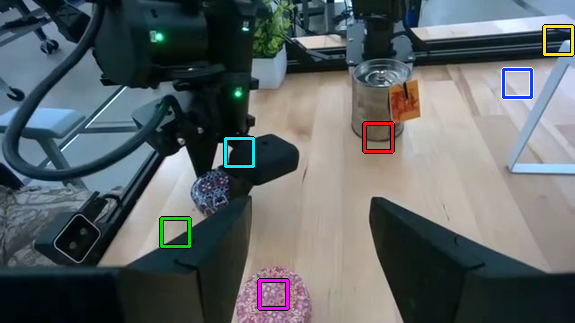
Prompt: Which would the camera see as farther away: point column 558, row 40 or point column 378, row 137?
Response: point column 558, row 40

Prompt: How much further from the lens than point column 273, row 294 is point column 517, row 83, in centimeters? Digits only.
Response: 22.4

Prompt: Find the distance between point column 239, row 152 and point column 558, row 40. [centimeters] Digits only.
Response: 61.4

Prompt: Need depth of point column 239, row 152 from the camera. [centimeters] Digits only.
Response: 26.1

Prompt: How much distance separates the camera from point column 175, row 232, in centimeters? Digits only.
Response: 35.2

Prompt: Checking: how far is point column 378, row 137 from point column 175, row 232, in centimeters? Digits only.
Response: 29.6

